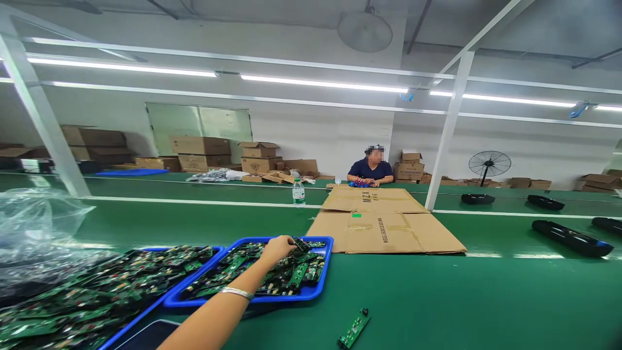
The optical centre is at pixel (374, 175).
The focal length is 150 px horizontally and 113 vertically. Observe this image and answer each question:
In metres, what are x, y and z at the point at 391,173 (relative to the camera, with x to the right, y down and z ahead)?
(0.222, -0.028, 1.989)

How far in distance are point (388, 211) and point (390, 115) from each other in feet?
8.016

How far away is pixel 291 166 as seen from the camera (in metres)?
3.651

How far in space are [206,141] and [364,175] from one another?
4373 mm

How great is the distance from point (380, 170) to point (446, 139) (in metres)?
1.110

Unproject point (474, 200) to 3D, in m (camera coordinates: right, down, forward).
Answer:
(0.879, 0.301, 1.350)

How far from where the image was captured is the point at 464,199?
136.4 cm

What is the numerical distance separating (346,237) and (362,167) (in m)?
1.245

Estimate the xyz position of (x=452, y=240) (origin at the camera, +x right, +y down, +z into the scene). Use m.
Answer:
(0.343, 0.377, 0.668)

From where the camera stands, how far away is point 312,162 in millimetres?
3716

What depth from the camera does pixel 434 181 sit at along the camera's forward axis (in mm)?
940

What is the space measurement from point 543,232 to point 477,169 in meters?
3.696

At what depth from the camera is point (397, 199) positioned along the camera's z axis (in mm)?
1169

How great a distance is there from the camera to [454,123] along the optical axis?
2.686 ft

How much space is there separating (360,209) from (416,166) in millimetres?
2935

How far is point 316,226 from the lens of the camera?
2.368 feet

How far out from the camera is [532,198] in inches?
57.73

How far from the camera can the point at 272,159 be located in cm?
304.9
